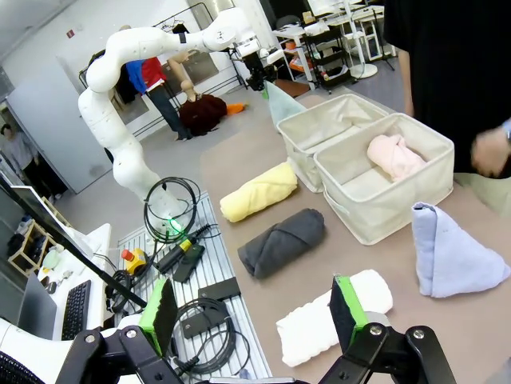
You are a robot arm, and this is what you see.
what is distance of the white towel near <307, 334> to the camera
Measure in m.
Approximately 0.450 metres.
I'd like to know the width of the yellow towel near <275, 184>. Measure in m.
Approximately 0.083 metres.
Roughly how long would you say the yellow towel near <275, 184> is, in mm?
Approximately 220 millimetres.
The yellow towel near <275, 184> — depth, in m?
Approximately 0.774 metres.
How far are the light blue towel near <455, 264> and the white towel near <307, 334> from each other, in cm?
Approximately 28.0 centimetres.
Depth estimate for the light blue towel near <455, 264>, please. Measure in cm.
Approximately 39.7 centimetres.
